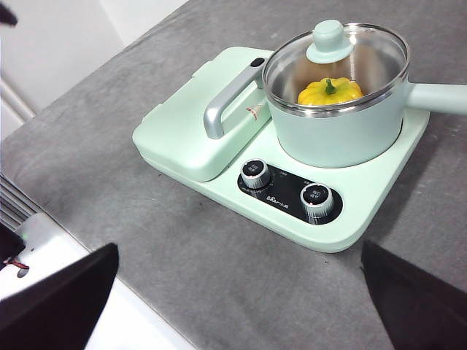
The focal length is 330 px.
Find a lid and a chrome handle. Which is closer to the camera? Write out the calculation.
Lid: pixel (373, 61), depth ≈ 38.2 cm
Chrome handle: pixel (252, 73), depth ≈ 43.5 cm
Comparison: 38.2 < 43.5
Answer: lid
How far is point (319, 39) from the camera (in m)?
0.341
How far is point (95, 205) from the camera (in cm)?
54.2
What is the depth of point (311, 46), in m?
0.360
